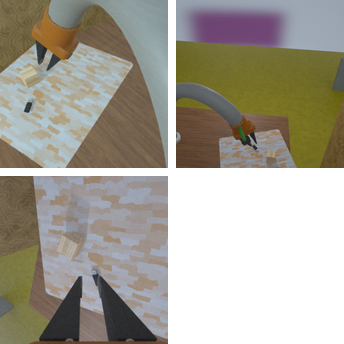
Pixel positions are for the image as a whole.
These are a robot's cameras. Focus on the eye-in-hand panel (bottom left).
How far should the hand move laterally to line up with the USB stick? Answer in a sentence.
The sideways correction needed to align the end effector with the USB stick is 19 millimetres to the right.
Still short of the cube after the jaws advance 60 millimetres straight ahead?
Yes
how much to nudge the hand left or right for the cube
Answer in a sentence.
To line the gripper up with the cube, it needs to move 35 millimetres to the left.
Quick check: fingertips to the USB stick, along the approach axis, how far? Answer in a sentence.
The forward offset of the USB stick from the gripper's fingertips along the tool axis is 114 millimetres.
